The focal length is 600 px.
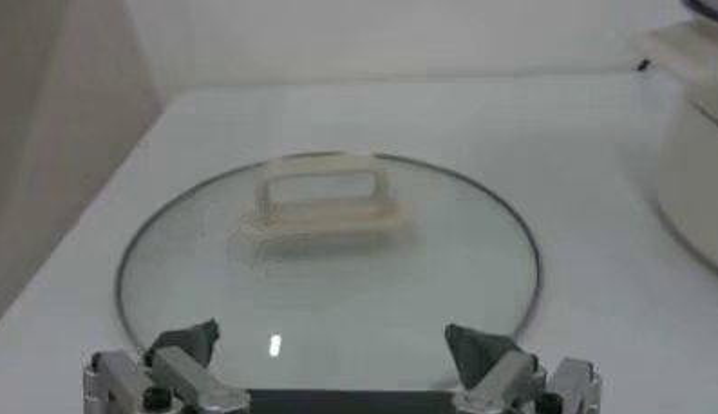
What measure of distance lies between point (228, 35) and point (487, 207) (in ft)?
1.26

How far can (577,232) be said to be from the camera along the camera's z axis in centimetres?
43.0

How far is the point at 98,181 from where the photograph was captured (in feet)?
2.55

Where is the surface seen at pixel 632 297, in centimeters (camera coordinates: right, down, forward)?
(16.4, 5.4, 37.2)

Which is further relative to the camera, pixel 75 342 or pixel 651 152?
pixel 651 152

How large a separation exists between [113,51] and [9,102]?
6.37 inches

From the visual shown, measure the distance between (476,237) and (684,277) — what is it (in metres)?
0.13

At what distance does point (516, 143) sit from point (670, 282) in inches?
7.95

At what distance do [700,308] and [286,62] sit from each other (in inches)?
19.32

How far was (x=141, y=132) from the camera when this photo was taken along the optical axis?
0.74 metres

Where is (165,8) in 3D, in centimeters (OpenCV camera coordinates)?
(-22.2, -22.7, 65.8)

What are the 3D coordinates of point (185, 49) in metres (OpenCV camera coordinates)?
(-0.205, -0.186, 0.684)

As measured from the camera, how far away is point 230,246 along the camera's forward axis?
42.8 centimetres

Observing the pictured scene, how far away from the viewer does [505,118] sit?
592mm

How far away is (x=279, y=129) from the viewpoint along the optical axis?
59.7 cm

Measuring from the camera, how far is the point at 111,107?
0.72 metres

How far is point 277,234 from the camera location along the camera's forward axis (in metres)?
0.38

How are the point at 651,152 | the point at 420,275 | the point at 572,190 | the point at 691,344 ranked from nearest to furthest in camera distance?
1. the point at 691,344
2. the point at 420,275
3. the point at 572,190
4. the point at 651,152

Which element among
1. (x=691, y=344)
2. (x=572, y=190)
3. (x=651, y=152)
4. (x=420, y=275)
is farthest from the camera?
(x=651, y=152)

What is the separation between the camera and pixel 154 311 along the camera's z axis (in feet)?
1.22

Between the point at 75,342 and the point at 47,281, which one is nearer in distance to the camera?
the point at 75,342

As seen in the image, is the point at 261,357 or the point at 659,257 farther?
the point at 659,257

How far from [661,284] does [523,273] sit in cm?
8.1
